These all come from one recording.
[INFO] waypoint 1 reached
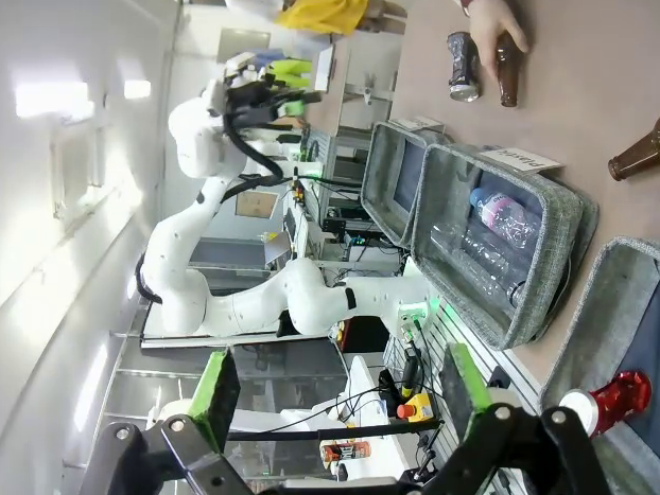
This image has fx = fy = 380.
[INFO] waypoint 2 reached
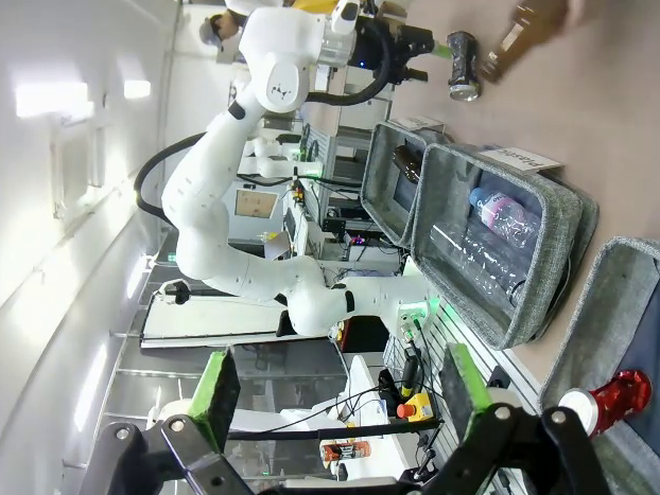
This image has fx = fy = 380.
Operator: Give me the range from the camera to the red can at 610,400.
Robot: Close to 0.28 metres.
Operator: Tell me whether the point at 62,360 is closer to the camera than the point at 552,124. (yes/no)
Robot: no
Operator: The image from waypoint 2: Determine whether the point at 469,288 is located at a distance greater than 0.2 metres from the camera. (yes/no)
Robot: yes
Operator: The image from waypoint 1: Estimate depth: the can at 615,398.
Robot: Depth: 0.28 metres.
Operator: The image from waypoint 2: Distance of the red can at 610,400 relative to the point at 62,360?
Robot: Somewhere around 3.03 metres.
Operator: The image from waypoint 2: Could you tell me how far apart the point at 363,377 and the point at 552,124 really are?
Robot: Approximately 1.01 metres.
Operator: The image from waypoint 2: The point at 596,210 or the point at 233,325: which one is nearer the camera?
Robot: The point at 596,210 is closest.
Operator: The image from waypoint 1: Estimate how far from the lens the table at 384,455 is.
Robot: Looks like 1.02 metres.
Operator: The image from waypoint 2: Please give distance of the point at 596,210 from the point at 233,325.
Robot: ~3.75 metres
